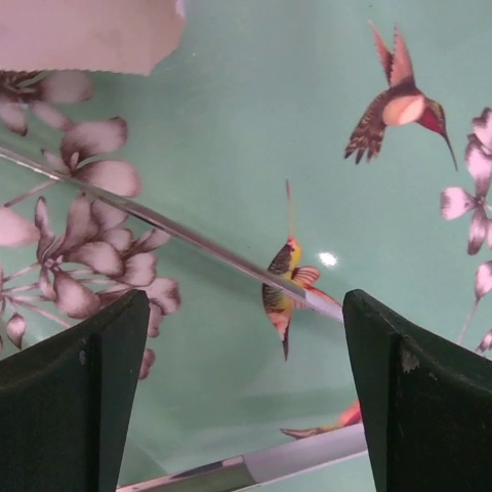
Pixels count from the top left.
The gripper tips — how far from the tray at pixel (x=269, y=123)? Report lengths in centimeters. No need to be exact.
8 centimeters
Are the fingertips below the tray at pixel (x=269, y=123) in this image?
yes
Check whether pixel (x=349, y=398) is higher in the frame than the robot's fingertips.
no
